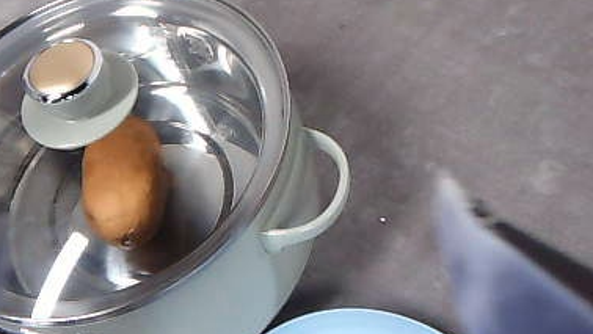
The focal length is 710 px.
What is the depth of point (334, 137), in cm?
54.2
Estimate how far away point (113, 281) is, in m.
0.48
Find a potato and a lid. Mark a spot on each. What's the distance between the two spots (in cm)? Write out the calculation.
Potato: at (127, 182), depth: about 43.2 cm
Lid: at (165, 54), depth: about 50.2 cm
Difference in the image plane: about 8.2 cm
Depth difference = 50.2 - 43.2 = 7.0 cm
Total distance = sqrt(difference in the image plane^2 + depth difference^2) = sqrt(8.2^2 + 7.0^2) = 10.8 cm
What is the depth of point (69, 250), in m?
0.51
